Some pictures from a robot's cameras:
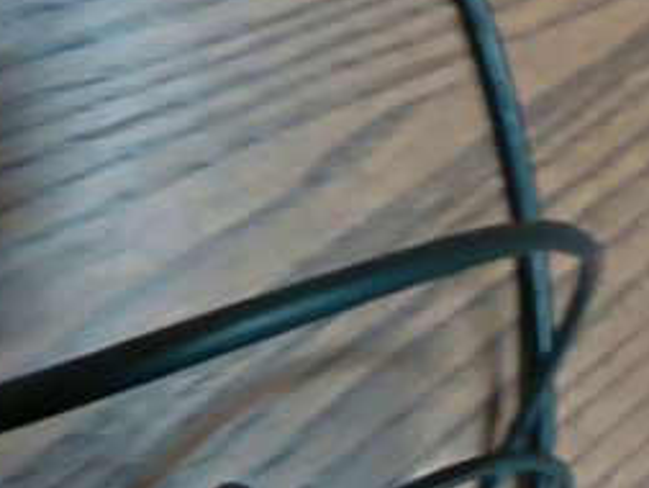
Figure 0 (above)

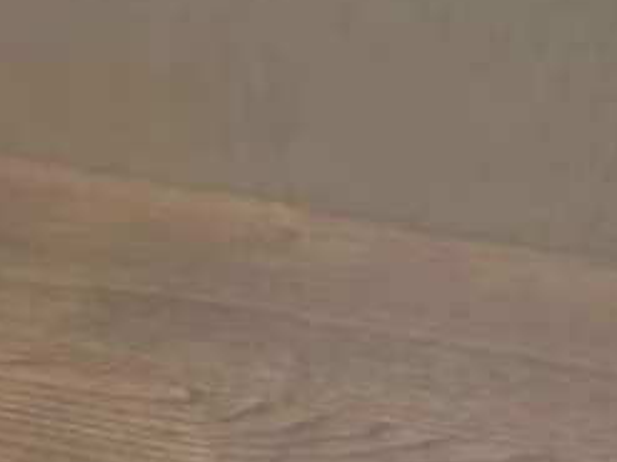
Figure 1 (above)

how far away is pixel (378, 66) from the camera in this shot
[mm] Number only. 585
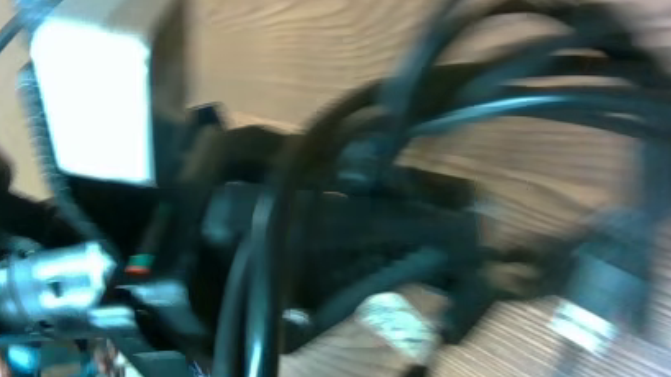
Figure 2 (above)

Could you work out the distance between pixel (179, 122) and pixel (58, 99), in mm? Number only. 38
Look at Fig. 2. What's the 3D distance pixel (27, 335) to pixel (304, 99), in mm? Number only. 395
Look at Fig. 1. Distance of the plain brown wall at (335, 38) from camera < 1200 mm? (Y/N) Y
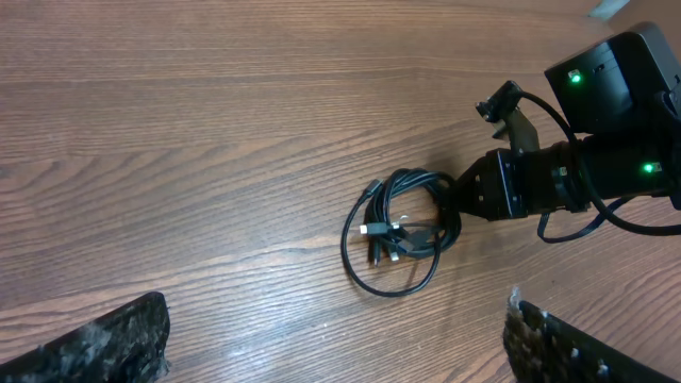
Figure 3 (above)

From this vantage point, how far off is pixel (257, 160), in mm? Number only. 370
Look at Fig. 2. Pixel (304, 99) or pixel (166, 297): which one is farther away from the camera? pixel (304, 99)
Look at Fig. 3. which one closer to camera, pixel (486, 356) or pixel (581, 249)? pixel (486, 356)
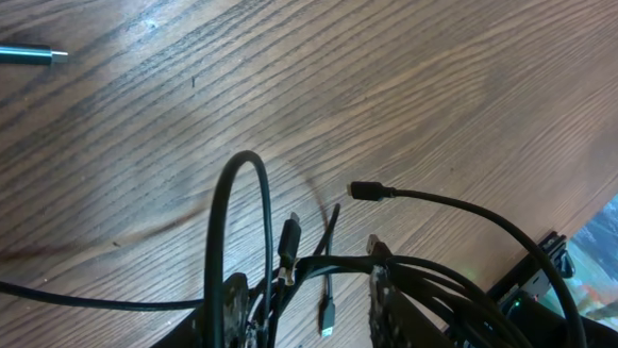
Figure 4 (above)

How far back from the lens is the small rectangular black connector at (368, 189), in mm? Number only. 313
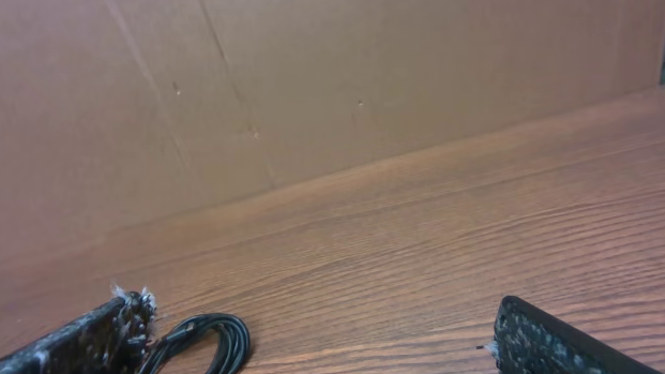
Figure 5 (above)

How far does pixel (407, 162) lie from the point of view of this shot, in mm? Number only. 588
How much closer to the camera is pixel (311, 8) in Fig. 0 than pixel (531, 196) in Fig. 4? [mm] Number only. 338
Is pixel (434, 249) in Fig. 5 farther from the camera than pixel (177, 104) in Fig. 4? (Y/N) Y
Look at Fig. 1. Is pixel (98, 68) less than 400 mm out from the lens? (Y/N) N
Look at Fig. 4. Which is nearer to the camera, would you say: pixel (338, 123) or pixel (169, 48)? pixel (169, 48)
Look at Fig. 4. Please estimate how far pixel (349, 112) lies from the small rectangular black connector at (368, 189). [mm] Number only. 76
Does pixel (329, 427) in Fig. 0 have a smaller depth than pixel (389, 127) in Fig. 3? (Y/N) Y
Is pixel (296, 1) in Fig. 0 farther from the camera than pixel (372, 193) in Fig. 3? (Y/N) N
